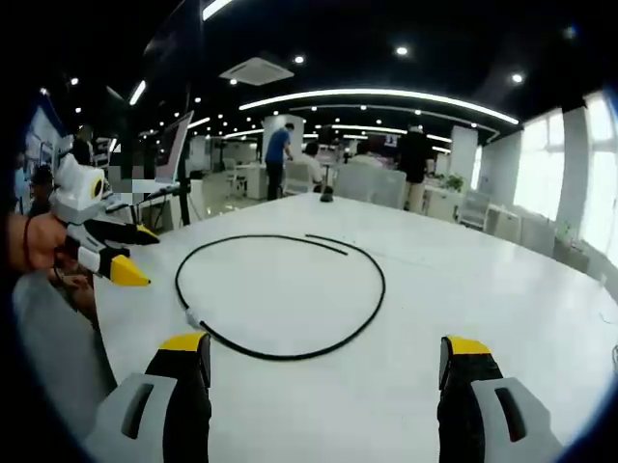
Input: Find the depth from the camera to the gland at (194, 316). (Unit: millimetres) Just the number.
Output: 254
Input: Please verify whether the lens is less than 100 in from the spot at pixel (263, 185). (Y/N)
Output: N
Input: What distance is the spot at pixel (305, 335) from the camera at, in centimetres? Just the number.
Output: 26.0
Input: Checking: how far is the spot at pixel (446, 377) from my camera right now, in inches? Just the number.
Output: 2.7
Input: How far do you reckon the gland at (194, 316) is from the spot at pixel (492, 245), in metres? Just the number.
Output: 1.062
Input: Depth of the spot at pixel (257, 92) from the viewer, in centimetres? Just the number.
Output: 373.7
